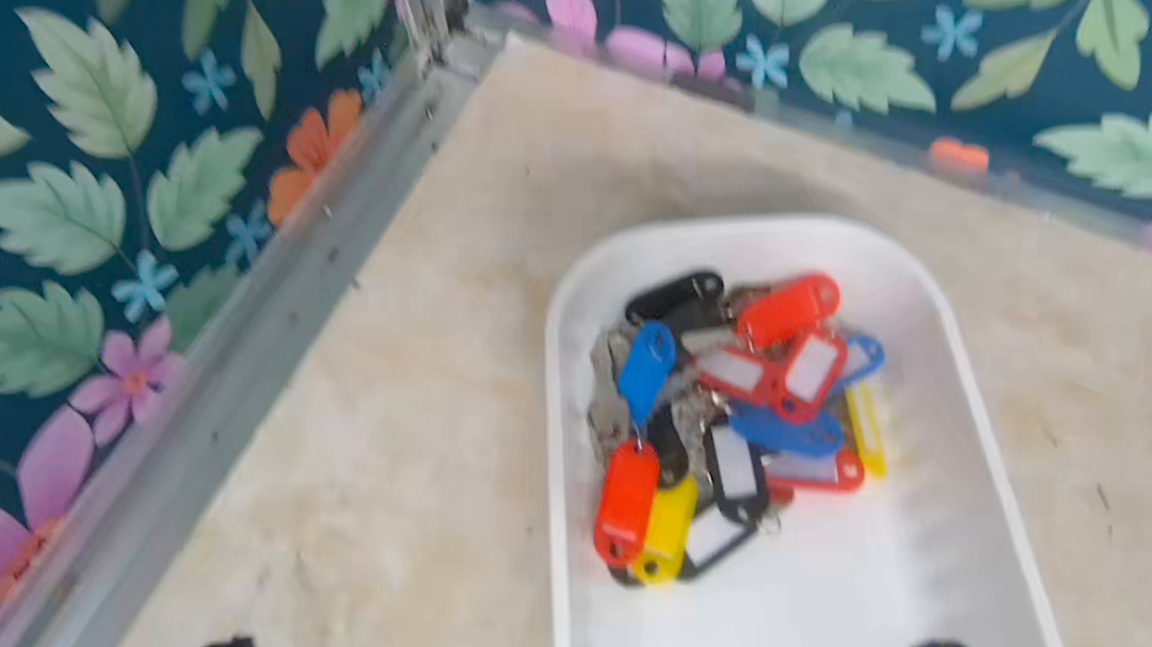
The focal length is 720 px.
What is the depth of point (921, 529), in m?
0.308
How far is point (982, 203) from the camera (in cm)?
40.3
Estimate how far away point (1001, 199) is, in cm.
40.3
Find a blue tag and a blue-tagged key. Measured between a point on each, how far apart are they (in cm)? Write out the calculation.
Blue tag: pixel (809, 440), depth ~ 30.5 cm
Blue-tagged key: pixel (652, 360), depth ~ 30.8 cm
Offset in the image plane ~ 7.4 cm
Depth offset = 30.8 - 30.5 = 0.3 cm
Total distance = sqrt(offset in the image plane**2 + depth offset**2) = sqrt(7.4**2 + 0.3**2) = 7.4 cm
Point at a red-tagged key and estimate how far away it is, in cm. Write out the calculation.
Pixel: (801, 303)
Edges: (739, 334), (837, 289)
Size in the image = sqrt((837 - 739)**2 + (334 - 289)**2) = 108 px
True size ~ 4.9 cm
Distance = focal length * true size / size in the image = 720 * 4.9 / 108 = 32.7 cm
